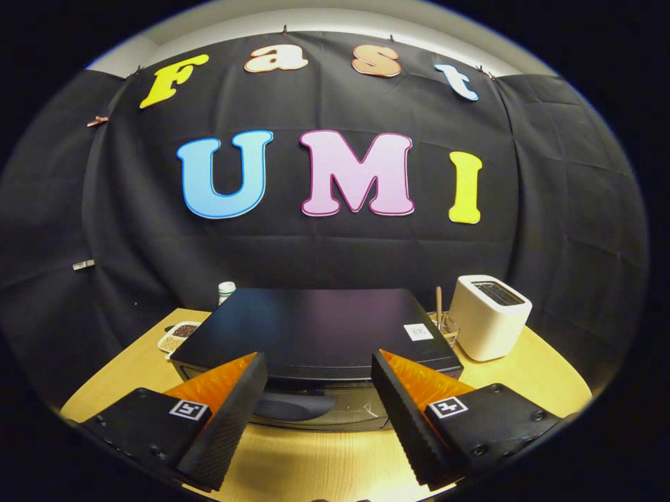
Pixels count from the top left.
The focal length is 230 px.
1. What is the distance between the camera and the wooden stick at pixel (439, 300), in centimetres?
49.6
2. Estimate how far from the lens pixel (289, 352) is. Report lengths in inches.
8.7
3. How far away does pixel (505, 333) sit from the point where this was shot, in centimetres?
35.0
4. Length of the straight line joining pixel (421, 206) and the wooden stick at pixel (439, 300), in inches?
15.1
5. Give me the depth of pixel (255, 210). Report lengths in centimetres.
66.7
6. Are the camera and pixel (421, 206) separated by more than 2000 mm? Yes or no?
No.
